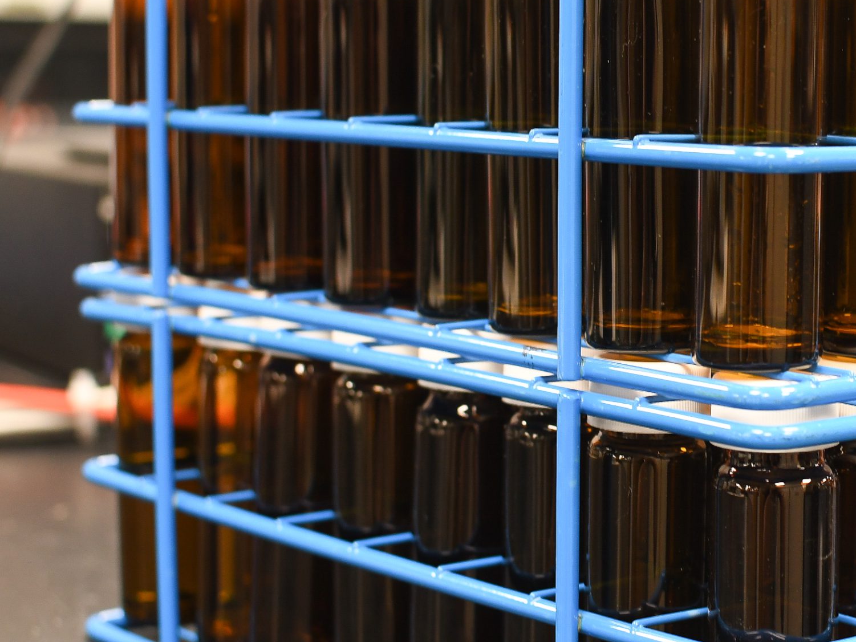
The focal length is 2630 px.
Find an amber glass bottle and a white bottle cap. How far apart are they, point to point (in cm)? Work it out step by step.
Amber glass bottle: at (631, 107), depth ≈ 56.2 cm
White bottle cap: at (770, 413), depth ≈ 54.6 cm
Difference across the image ≈ 7.1 cm
Depth difference = 56.2 - 54.6 = 1.6 cm
Total distance = √(difference across the image² + depth difference²) = √(7.1² + 1.6²) = 7.3 cm
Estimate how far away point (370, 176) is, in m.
0.629
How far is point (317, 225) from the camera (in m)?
0.651
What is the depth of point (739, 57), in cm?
54.0
